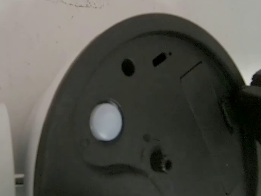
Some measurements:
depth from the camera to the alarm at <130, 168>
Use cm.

I'd say 9.5 cm.

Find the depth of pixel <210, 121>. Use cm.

Estimated at 12.9 cm.

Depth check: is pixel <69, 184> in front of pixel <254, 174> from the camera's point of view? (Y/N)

Y

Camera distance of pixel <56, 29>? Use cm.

Roughly 13.1 cm.

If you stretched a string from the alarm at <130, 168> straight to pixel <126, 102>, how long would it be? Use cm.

Roughly 2.2 cm.

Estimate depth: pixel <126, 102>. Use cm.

9.8 cm or so.

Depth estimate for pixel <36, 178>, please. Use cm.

That's 7.3 cm.

